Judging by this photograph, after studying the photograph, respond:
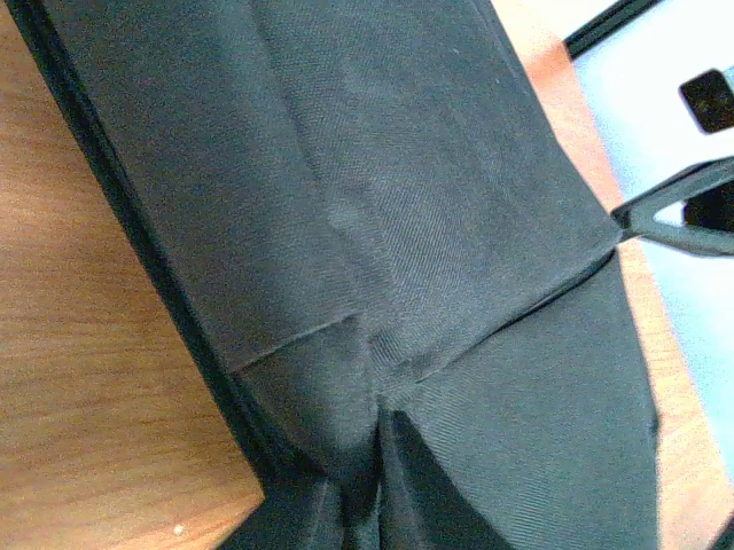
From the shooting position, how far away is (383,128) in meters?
0.137

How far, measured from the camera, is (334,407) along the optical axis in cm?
6.8

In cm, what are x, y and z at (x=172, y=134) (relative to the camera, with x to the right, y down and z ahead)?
(-3.1, -2.4, 7.4)

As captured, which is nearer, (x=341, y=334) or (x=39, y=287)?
(x=341, y=334)

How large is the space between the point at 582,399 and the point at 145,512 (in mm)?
156

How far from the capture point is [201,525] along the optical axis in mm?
153

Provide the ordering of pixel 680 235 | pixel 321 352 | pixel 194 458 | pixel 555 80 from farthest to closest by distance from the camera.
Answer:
1. pixel 555 80
2. pixel 680 235
3. pixel 194 458
4. pixel 321 352

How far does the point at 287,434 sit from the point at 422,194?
9.3 cm

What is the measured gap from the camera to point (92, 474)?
0.138m

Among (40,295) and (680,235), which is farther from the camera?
(680,235)

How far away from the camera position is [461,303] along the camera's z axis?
135mm

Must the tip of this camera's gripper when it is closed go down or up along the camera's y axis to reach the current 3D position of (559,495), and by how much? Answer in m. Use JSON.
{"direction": "down", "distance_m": 0.035}

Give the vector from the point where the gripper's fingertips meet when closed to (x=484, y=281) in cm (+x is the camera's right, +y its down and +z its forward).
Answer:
(3.9, -3.3, 5.2)

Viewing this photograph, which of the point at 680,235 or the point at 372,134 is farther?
the point at 680,235

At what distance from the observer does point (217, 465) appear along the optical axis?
0.163 metres

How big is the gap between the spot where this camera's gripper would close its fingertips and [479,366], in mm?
53

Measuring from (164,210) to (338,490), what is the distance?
0.178 feet

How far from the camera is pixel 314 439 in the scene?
67mm

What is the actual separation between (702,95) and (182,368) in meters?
0.364

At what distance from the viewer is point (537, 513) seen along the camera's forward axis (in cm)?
13.1

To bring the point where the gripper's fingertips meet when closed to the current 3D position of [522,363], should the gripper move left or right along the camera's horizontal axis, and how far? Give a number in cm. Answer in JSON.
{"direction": "right", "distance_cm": 5.2}

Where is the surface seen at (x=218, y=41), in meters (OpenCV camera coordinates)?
(-0.025, -0.041, 0.078)

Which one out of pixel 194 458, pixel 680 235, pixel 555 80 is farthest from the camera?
pixel 555 80

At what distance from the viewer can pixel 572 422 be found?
0.157 metres

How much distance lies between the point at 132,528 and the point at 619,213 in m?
0.314

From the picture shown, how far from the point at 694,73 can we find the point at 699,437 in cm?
51.7

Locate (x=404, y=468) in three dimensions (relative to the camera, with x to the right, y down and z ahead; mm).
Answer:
(6, 28, 66)
